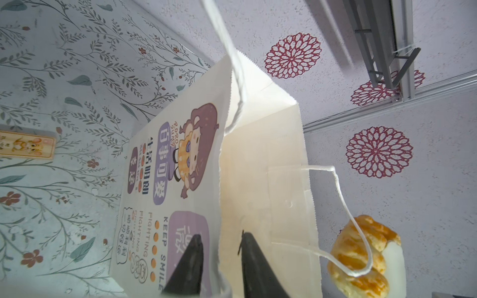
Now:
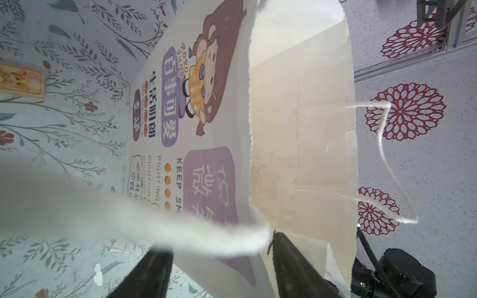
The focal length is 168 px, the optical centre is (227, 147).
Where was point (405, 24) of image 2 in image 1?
[366, 81]
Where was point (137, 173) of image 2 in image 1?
[127, 226]
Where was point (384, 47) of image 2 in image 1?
[352, 97]
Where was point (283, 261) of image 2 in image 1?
on the gripper
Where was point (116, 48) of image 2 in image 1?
[119, 111]
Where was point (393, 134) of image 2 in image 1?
[373, 172]
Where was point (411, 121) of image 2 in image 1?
[386, 160]
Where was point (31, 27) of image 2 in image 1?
[50, 100]
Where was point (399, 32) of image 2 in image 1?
[362, 87]
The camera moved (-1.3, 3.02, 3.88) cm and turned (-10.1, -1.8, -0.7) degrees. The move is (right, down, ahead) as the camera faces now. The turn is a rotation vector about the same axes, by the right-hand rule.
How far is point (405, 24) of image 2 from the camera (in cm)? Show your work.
In image 1: (366, 81)
Lens distortion: small, but non-square pixels can throw off triangulation
Depth ~ 51.5 cm
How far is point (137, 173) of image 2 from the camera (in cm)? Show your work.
In image 1: (127, 226)
Lens distortion: small, but non-square pixels can throw off triangulation
Depth ~ 23.4 cm
